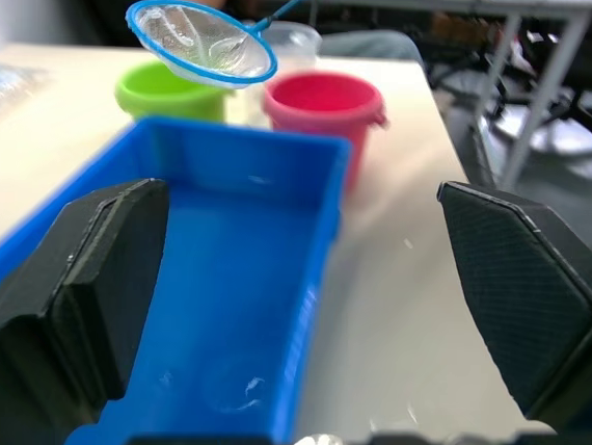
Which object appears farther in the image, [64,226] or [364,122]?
[364,122]

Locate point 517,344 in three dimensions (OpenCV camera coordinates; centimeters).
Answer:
(3.8, 2.1, 7.1)

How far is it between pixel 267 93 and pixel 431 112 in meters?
0.30

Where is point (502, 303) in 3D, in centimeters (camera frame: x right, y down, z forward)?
(3.7, 1.5, 7.5)

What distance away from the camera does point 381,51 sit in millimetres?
974

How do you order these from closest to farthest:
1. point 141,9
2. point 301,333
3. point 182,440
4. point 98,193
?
point 182,440 < point 98,193 < point 301,333 < point 141,9

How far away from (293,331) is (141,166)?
0.25 m

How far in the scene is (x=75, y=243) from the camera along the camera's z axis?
0.06 m

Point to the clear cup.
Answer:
[291, 41]

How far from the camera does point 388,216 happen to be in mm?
375

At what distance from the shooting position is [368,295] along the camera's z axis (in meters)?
0.30

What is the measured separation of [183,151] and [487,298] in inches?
12.32

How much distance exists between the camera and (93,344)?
6.0 centimetres

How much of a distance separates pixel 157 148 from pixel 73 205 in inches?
11.88

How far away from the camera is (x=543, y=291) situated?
65mm

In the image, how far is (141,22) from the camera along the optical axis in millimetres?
286

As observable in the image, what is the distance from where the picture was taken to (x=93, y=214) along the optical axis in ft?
0.22

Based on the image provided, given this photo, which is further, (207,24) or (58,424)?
(207,24)
